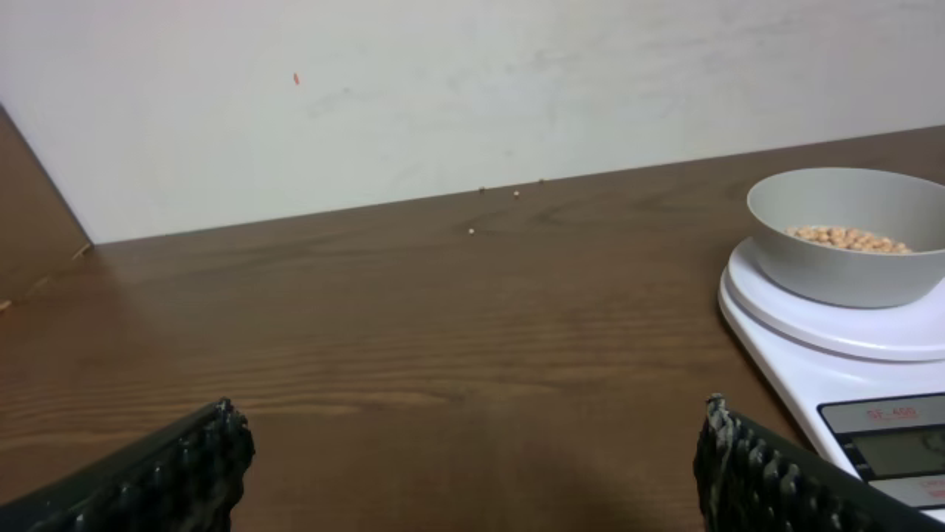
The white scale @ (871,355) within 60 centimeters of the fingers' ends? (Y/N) Y
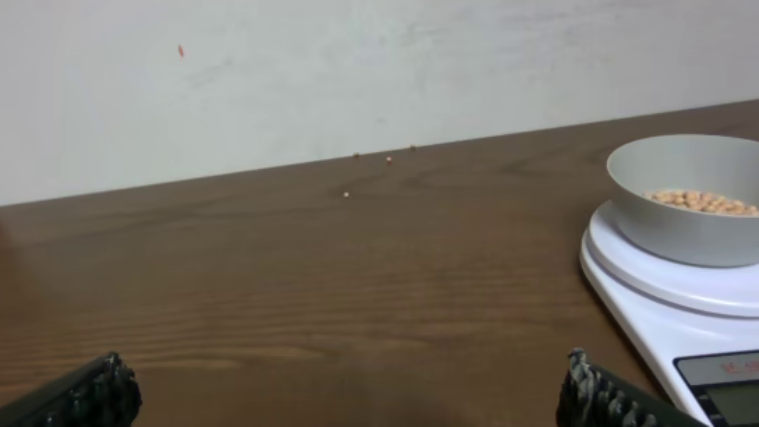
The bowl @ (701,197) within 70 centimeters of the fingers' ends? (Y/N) Y
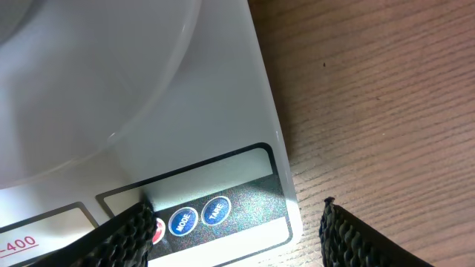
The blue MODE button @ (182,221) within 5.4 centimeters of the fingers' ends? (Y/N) Y
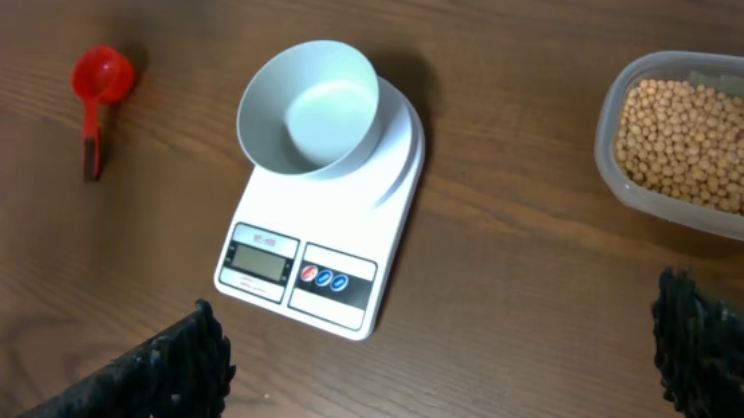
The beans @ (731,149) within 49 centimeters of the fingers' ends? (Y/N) Y
